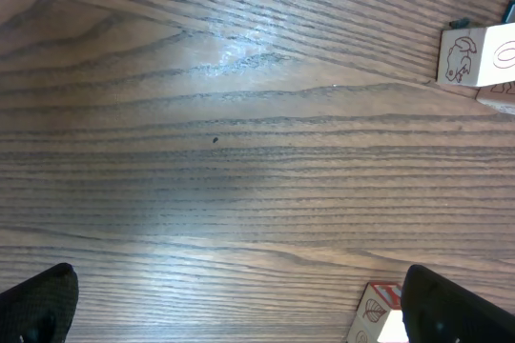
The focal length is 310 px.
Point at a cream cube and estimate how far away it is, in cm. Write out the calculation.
Pixel: (484, 53)
Opposite edges: (483, 28), (491, 84)
Apparent span = sqrt((491 - 483)**2 + (84 - 28)**2) = 57 px
True span ~ 3.0 cm
Depth = focal length * true span / apparent span = 310 * 3.0 / 57 = 16.3 cm
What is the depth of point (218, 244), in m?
0.204
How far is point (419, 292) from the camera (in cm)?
8.0
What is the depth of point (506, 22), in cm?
18.6
